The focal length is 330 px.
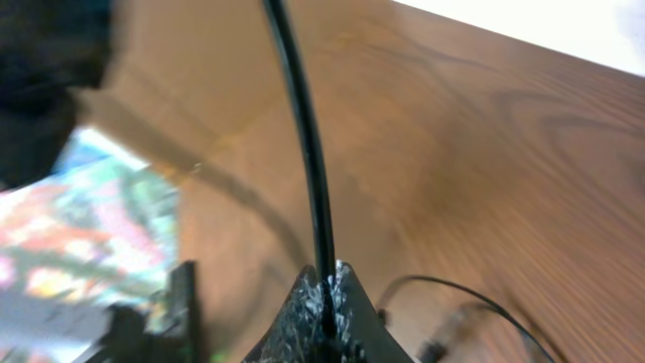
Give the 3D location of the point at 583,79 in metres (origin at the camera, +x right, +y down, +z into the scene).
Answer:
(0.349, -0.133, 0.428)

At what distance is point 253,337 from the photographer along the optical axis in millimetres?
508

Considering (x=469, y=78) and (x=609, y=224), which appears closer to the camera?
(x=609, y=224)

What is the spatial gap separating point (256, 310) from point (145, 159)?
0.63 meters

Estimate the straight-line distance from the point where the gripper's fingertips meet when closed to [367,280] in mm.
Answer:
374

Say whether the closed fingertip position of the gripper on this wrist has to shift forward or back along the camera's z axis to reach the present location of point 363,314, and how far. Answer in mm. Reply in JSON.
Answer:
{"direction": "back", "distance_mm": 28}

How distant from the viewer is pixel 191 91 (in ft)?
2.85

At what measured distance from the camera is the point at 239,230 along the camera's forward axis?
0.69 metres

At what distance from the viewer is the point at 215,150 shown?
0.98m

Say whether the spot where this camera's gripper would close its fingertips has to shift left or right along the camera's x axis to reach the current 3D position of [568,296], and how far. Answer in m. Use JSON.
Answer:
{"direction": "right", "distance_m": 0.241}

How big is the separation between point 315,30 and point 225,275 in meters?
0.65

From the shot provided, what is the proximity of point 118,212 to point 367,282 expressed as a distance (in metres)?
0.89

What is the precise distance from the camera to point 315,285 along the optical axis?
0.08m

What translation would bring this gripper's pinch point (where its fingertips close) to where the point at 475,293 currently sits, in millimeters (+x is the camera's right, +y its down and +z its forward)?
(174, 92, 267)

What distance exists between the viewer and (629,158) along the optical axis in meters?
0.35

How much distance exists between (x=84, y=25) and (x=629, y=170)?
48.1cm

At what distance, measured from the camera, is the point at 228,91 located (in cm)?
89.8

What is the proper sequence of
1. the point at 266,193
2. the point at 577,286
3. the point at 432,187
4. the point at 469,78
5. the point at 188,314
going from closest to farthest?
the point at 577,286, the point at 432,187, the point at 469,78, the point at 188,314, the point at 266,193

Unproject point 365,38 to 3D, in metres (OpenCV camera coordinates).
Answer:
(0.116, -0.358, 0.828)

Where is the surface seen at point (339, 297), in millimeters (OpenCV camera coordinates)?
(5, 28, 77)

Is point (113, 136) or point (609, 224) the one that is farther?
point (113, 136)

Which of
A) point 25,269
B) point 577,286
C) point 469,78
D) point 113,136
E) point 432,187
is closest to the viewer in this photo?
point 577,286

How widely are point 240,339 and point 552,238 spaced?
457mm

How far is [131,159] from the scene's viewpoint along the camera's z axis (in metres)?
0.93

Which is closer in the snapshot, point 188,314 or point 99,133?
point 188,314

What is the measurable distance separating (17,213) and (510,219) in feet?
3.98

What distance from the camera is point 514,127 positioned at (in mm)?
448
